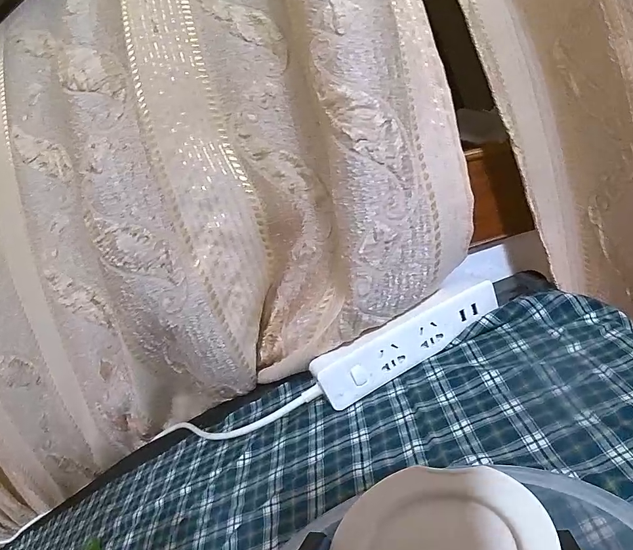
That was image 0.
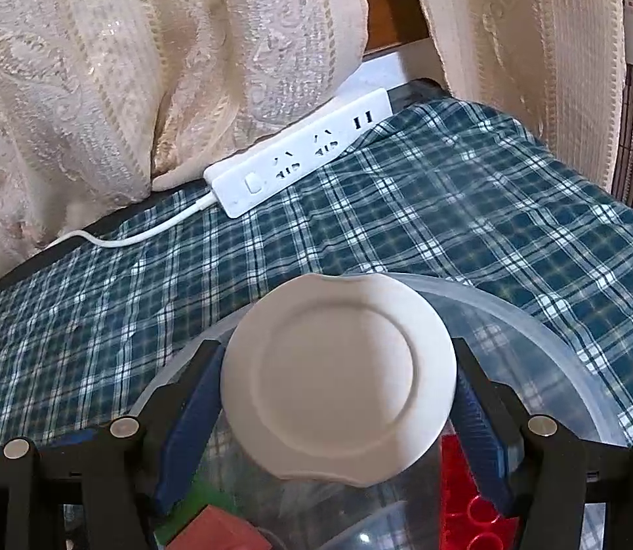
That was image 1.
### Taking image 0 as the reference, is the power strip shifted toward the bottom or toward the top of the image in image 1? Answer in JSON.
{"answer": "toward the top"}

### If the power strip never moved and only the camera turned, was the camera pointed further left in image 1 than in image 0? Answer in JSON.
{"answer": "no"}

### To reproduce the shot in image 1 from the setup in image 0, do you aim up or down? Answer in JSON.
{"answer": "down"}

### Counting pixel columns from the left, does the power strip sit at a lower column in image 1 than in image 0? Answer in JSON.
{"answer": "yes"}

